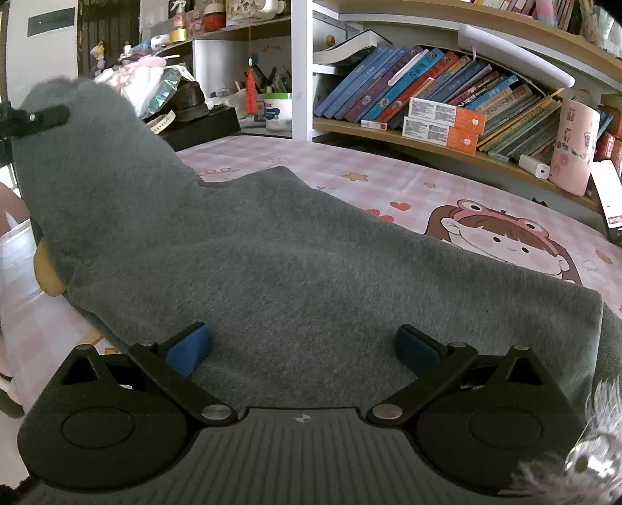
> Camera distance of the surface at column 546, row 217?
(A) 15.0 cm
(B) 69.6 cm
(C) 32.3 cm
C
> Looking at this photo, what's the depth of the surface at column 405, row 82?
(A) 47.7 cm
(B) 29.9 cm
A
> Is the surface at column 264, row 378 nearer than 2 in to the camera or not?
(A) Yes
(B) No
B
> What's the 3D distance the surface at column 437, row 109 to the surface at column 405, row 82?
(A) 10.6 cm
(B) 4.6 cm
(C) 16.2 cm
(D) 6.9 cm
A
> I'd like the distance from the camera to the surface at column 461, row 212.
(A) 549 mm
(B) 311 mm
B
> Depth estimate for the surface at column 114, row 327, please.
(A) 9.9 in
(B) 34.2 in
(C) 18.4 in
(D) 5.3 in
D
